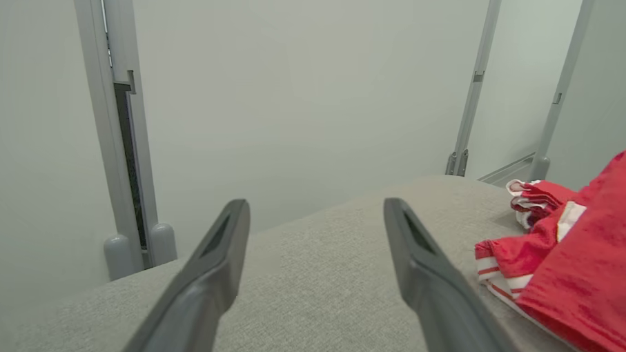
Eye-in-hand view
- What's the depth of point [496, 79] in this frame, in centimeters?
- 115.9 cm
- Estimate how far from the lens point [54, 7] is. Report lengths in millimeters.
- 436 mm
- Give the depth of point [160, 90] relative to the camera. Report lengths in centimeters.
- 54.7 cm
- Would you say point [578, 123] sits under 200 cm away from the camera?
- Yes
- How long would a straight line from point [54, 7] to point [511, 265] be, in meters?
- 0.597 m
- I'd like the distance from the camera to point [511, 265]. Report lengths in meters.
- 0.266 m
